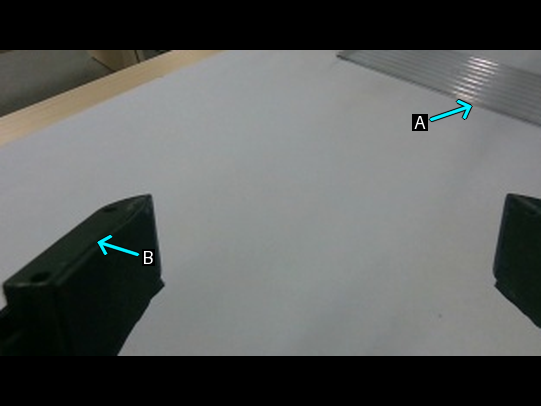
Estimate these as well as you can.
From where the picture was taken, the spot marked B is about 2.7 in away.
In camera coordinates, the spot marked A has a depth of 13.4 in.
